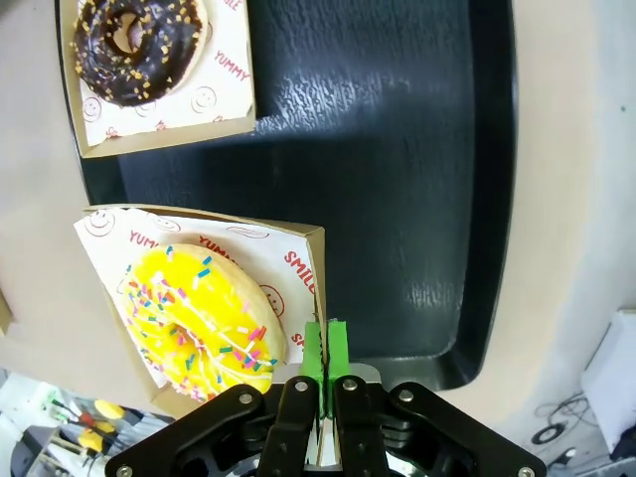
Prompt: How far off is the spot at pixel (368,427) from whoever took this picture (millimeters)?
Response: Its depth is about 83 millimeters.

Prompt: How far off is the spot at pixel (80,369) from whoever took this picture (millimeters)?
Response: Its depth is about 382 millimeters.

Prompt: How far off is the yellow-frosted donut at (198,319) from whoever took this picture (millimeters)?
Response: Its depth is about 149 millimeters.

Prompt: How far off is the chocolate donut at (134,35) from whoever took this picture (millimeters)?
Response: Its depth is about 170 millimeters.

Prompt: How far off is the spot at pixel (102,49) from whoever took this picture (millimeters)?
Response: Its depth is about 166 millimeters.

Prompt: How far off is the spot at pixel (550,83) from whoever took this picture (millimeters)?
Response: Its depth is about 182 millimeters.

